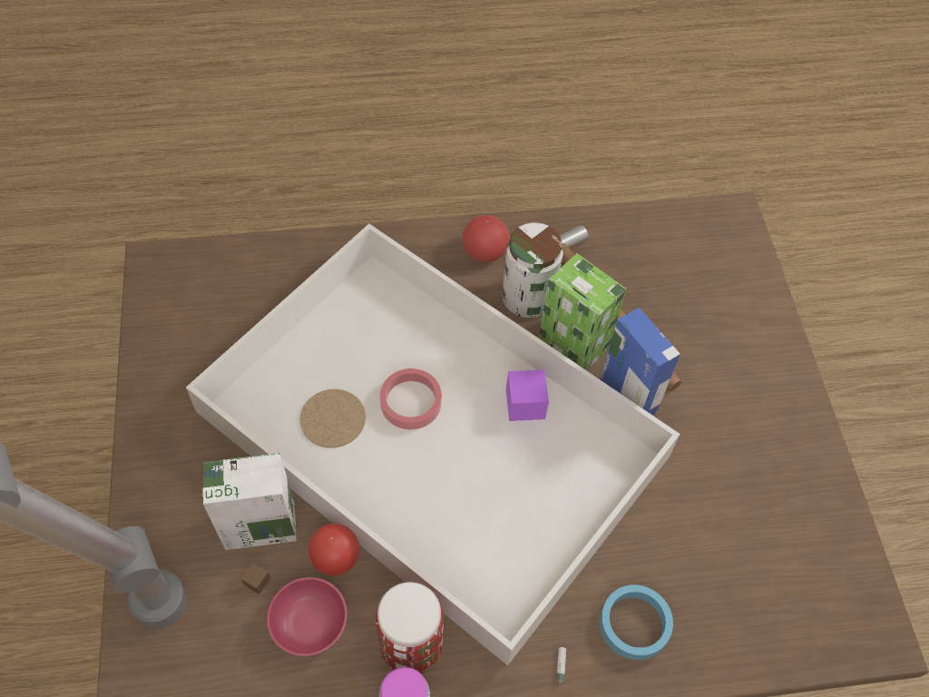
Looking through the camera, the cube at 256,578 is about 4.5 ft away.
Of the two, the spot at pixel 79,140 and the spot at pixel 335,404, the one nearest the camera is the spot at pixel 335,404.
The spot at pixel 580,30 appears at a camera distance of 10.1 ft.
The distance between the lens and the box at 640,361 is 4.7 ft.
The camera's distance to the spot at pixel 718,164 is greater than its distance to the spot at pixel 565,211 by 3.4 ft.
